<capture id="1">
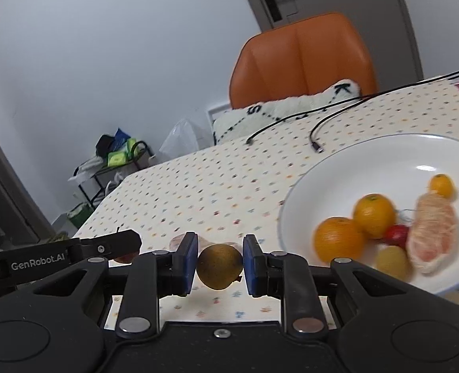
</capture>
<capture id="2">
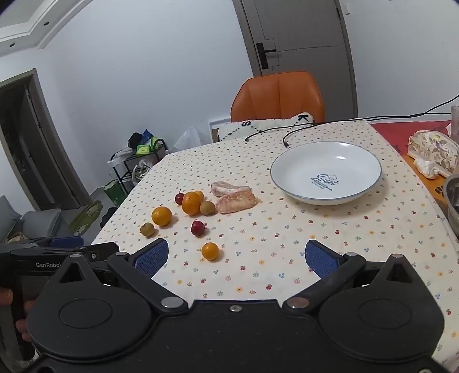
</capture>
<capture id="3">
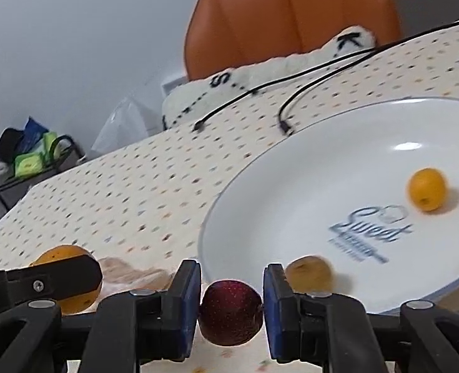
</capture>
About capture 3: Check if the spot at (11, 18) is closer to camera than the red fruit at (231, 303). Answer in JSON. {"result": false}
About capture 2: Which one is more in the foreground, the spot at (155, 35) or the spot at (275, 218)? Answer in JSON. {"result": "spot at (275, 218)"}
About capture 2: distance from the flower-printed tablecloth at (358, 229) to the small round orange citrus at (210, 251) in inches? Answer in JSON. {"result_in": 8.4}
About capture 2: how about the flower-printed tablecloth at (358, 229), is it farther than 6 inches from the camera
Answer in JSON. {"result": true}
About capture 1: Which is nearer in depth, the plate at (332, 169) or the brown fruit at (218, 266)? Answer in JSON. {"result": "brown fruit"}
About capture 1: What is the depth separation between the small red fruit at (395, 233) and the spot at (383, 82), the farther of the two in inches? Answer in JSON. {"result_in": 51.8}
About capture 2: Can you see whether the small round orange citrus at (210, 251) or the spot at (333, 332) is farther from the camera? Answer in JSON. {"result": "small round orange citrus at (210, 251)"}
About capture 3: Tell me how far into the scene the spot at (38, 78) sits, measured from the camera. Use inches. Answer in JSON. {"result_in": 75.2}
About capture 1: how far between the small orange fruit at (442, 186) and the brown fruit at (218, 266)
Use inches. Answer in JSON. {"result_in": 8.3}
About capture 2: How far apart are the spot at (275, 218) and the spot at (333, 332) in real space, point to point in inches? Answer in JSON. {"result_in": 11.8}
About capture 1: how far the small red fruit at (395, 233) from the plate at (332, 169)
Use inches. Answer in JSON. {"result_in": 4.5}
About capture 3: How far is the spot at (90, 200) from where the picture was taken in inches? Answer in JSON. {"result_in": 21.2}
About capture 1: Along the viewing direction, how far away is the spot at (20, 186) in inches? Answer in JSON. {"result_in": 88.1}
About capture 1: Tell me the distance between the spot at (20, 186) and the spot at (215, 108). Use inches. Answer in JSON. {"result_in": 76.8}
